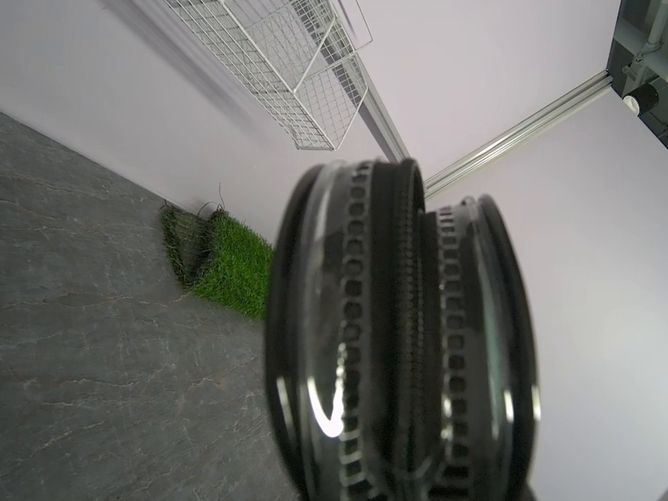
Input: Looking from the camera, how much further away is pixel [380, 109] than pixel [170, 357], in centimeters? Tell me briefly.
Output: The extra depth of pixel [380, 109] over pixel [170, 357] is 13.3 centimeters.
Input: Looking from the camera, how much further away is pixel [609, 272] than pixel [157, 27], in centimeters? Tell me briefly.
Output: The extra depth of pixel [609, 272] over pixel [157, 27] is 15.5 centimeters.
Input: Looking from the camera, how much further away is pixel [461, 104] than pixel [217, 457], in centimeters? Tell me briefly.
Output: The extra depth of pixel [461, 104] over pixel [217, 457] is 21.6 centimeters.
